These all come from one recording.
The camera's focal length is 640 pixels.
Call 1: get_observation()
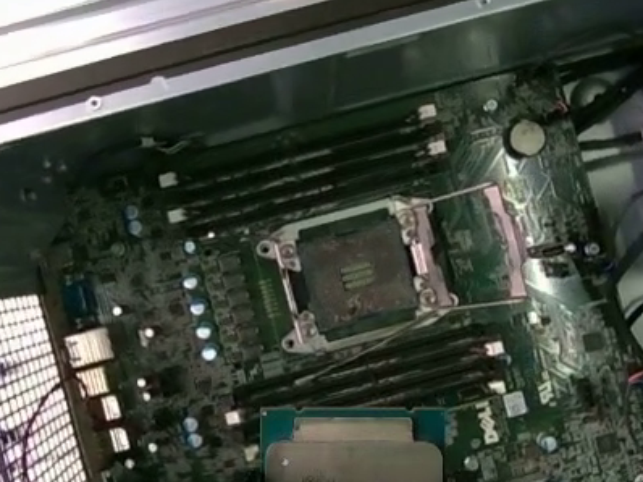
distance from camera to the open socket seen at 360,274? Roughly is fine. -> The camera is separated from the open socket seen at 360,274 by 365 mm.
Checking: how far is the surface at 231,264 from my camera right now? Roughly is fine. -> The distance between the lens and the surface at 231,264 is 363 mm.
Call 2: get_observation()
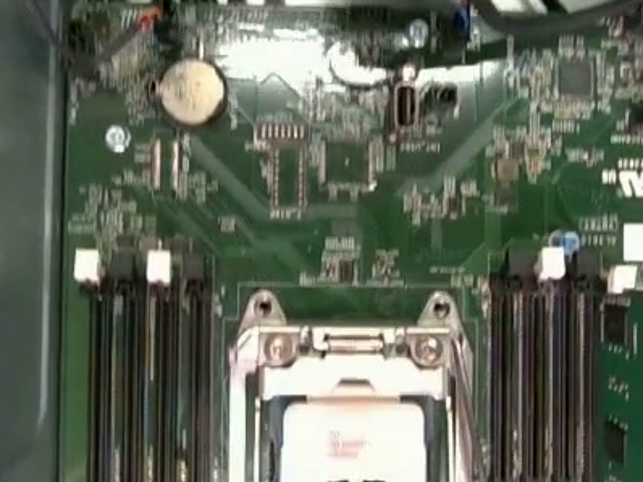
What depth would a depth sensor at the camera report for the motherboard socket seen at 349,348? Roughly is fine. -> Seen from the camera, the motherboard socket seen at 349,348 lies at a depth of 196 mm.
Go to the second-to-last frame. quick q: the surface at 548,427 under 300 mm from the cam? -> No
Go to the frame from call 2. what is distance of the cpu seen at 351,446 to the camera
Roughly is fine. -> Seen from the camera, the cpu seen at 351,446 lies at a depth of 192 mm.
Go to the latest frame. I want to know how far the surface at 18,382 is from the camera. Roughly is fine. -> From the look of it, the surface at 18,382 is 174 mm from the camera.
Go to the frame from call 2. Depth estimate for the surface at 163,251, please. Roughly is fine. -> The image puts the surface at 163,251 at a depth of 200 mm.
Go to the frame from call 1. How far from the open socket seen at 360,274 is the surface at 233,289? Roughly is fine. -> The 3D distance between the surface at 233,289 and the open socket seen at 360,274 comes to 73 mm.
